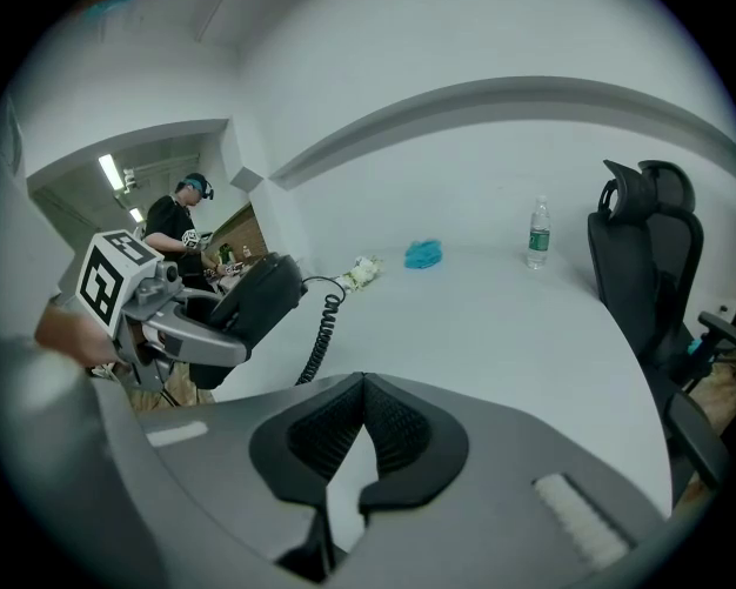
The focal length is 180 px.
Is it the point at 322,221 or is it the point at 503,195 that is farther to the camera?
the point at 322,221

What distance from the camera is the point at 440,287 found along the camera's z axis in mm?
499

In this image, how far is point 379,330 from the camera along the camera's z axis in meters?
0.403

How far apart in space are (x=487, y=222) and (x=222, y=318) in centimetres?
101.5

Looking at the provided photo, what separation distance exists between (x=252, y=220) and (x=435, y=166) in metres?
2.203

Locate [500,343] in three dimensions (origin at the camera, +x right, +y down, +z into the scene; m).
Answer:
(0.241, 0.091, 0.277)

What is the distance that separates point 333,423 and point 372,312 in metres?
0.407

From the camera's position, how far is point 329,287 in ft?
2.263

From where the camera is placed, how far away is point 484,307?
1.223ft

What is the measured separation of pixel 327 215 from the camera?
1246 mm

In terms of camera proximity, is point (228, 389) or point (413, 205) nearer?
point (228, 389)

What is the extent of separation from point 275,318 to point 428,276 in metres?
0.518

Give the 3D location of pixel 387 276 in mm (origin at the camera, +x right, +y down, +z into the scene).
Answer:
(72, -65, 652)

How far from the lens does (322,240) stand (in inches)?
54.76

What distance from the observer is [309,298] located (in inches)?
25.53

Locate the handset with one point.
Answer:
(254,301)

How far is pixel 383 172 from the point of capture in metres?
0.889

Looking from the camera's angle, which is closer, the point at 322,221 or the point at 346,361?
the point at 346,361
